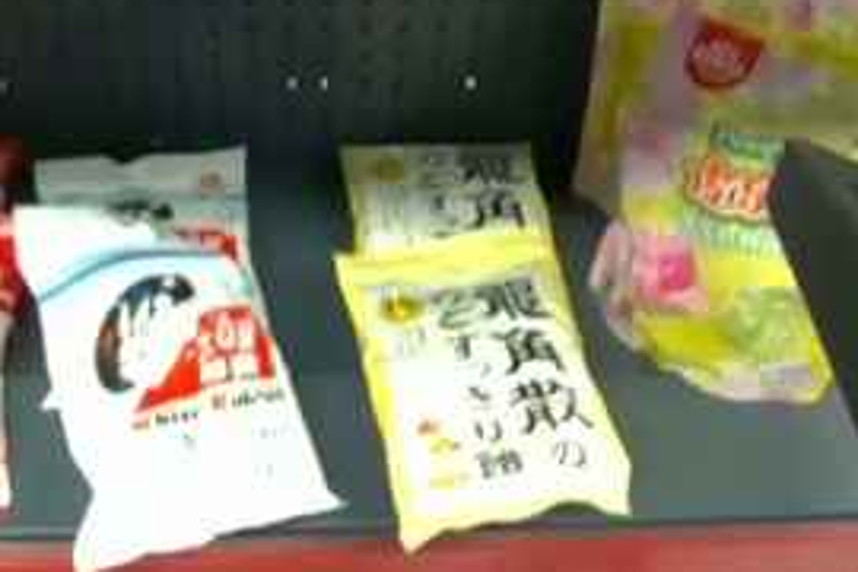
Taking max over x of the image's centre point and the white candy bag at column 170, row 392, which would be picked, the object or the centre?
The centre
After turning this image 90 degrees to the right, is the white candy bag at column 170, row 392 in the top or bottom half?
Top
